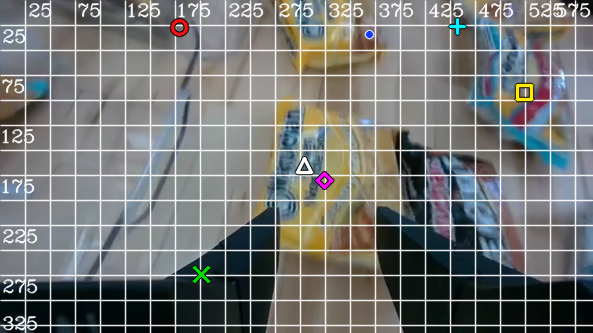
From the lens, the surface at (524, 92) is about twenty-nine centimetres away.
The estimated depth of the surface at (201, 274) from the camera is six centimetres.
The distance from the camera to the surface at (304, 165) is twenty-two centimetres.
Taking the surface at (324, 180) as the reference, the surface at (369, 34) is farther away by nine centimetres.
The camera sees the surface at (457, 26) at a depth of thirty-eight centimetres.
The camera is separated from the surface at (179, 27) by thirty centimetres.
